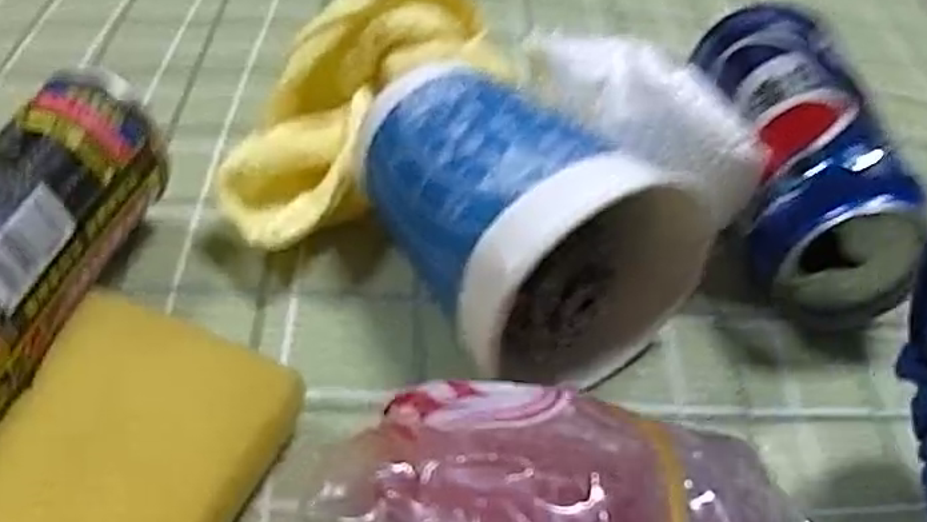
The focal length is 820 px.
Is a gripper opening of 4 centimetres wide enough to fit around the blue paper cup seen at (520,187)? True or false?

False.

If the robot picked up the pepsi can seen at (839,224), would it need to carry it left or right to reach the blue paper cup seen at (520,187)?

left

